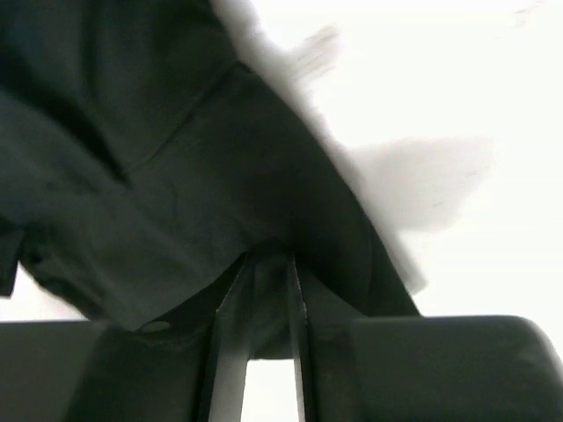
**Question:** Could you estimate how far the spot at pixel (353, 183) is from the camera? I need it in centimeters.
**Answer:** around 15.1 centimeters

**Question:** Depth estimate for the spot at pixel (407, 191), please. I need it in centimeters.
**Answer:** around 13.9 centimeters

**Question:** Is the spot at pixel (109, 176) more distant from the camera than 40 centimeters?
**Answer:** no

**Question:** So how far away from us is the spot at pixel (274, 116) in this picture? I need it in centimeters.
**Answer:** around 13.6 centimeters

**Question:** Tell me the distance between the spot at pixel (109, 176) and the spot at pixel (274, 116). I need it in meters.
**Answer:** around 0.112 meters

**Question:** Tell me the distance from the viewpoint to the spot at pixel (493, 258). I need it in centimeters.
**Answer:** around 13.5 centimeters

